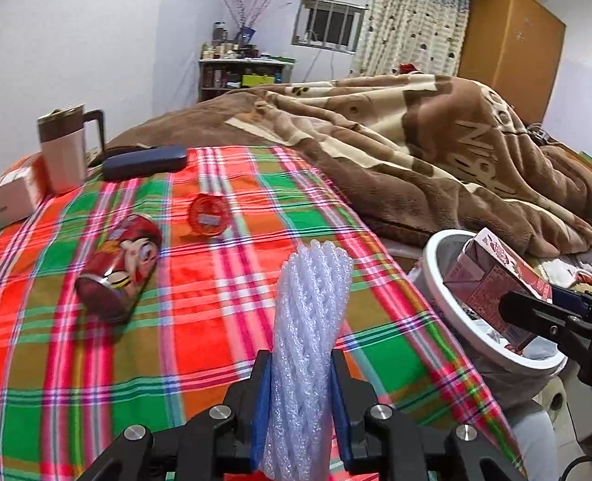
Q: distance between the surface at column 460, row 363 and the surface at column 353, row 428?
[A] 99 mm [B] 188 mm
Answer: B
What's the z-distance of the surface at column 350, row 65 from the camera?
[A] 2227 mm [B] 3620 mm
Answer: A
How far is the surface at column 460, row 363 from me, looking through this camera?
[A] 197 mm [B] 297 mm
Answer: A
